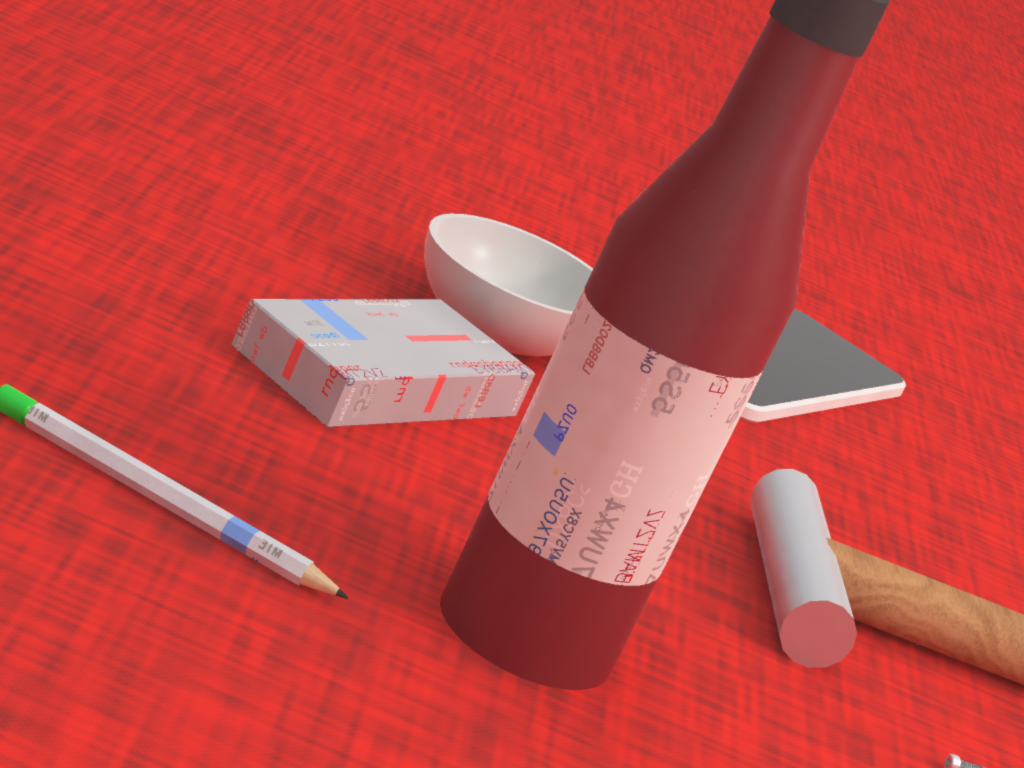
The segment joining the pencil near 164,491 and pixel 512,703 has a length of 126 millimeters.
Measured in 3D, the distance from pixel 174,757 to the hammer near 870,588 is 331 millimeters.
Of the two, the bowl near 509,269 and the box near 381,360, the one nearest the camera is the box.
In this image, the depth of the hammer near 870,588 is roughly 854 millimeters.
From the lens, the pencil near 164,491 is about 724 millimeters away.
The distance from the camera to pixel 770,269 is 681 millimeters.
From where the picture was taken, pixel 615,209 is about 1227 millimeters away.
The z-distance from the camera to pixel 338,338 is 853 millimeters.
